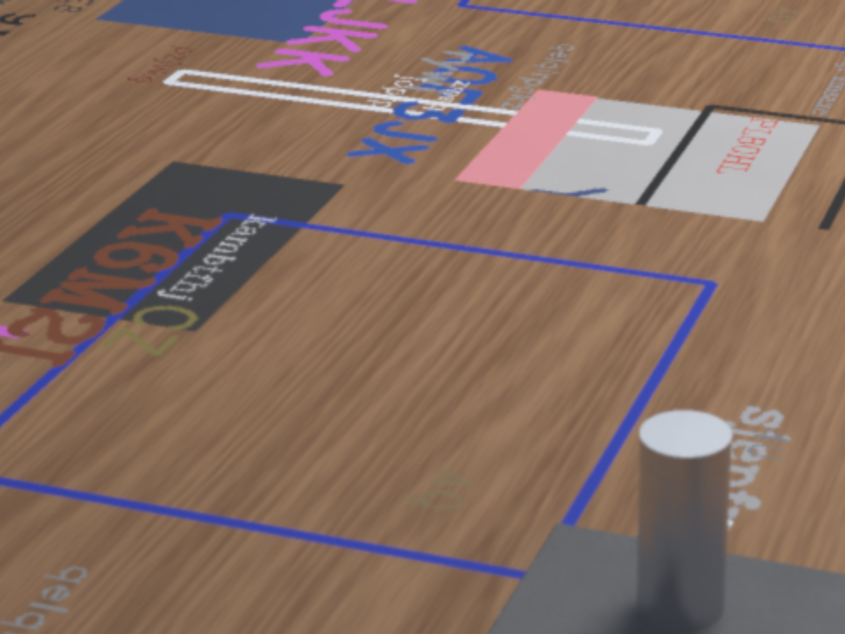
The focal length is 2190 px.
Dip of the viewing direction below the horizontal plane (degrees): 27 degrees
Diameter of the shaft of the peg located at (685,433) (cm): 1.3 cm
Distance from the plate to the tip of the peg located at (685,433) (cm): 2.9 cm
